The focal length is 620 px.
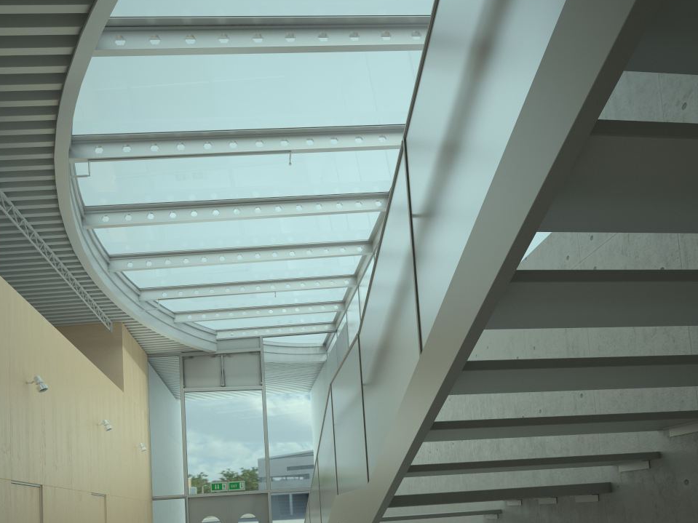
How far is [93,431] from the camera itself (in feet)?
30.7

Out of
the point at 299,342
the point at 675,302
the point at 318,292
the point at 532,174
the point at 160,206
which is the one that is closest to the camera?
the point at 532,174

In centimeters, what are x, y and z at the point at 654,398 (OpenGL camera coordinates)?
(173, -74, -343)

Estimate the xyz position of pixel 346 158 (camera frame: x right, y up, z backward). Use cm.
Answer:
(-3, 127, -890)

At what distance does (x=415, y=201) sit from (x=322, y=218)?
25.5 ft

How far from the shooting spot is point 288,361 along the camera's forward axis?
1573 centimetres

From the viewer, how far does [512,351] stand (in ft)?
17.6

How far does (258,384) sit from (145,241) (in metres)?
6.09

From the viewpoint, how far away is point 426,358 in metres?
2.46

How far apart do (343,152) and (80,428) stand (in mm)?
5275

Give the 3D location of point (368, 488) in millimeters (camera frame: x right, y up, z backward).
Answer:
(120, -1354, -3606)

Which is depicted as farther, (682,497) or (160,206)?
(160,206)

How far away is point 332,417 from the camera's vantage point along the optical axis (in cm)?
535

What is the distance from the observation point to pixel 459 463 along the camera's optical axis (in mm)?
3125

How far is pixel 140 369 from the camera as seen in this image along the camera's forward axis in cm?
1413

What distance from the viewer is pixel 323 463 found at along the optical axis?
6104mm

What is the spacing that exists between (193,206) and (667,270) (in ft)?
26.7

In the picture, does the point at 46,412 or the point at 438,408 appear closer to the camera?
the point at 438,408

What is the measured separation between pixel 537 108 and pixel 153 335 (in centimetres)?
1315

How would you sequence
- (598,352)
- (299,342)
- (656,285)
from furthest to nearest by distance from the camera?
1. (299,342)
2. (598,352)
3. (656,285)

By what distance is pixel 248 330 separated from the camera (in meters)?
15.9

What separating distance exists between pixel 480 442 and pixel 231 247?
6.41 meters

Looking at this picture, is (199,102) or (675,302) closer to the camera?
(675,302)
